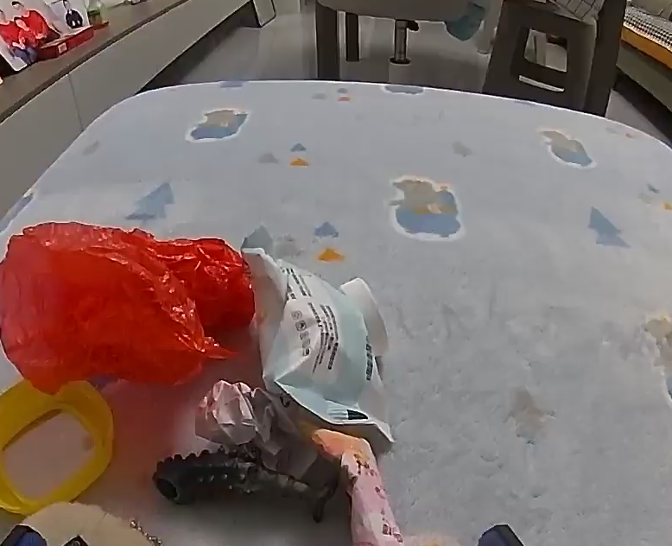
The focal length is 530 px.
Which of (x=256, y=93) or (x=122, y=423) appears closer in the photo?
(x=122, y=423)

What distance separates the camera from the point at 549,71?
158.8cm

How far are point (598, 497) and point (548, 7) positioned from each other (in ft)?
5.23

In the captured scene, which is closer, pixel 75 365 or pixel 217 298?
pixel 75 365

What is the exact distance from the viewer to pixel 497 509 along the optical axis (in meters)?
0.20

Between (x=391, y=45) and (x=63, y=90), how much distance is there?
195.8cm

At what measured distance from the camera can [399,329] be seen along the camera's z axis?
28.5 centimetres

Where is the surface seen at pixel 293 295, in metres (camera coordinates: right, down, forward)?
(-0.018, 0.009, 0.220)

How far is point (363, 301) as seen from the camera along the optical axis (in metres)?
0.24

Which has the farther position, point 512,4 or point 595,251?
point 512,4

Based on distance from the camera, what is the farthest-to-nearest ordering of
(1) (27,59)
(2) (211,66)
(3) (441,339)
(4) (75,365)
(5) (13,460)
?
(2) (211,66) > (1) (27,59) > (3) (441,339) > (5) (13,460) > (4) (75,365)

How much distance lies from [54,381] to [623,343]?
30.2 centimetres

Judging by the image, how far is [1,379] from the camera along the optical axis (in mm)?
247

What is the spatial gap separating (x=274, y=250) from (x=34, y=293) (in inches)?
6.87

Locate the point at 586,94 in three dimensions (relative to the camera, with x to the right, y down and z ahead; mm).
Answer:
(694, -526, 1308)

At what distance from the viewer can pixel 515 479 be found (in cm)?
21.3

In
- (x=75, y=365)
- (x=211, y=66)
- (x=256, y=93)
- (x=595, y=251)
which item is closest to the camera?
(x=75, y=365)

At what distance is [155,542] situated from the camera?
7.14 inches

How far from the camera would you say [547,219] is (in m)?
0.39

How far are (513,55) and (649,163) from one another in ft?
3.60

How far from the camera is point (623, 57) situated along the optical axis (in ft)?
7.07

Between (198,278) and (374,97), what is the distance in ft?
1.36

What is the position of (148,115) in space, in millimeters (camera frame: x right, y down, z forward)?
(-196, -181, 543)
